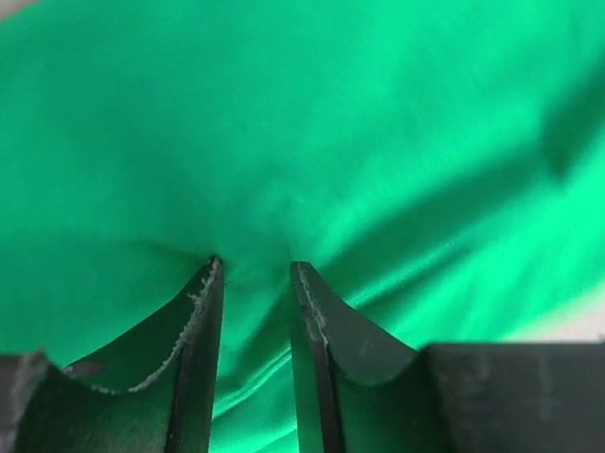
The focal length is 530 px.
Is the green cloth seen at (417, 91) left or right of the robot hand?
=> Right.
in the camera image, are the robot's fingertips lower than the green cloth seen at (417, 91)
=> Yes.
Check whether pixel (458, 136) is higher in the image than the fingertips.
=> Yes.
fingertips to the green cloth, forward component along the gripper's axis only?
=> 3.6 cm.
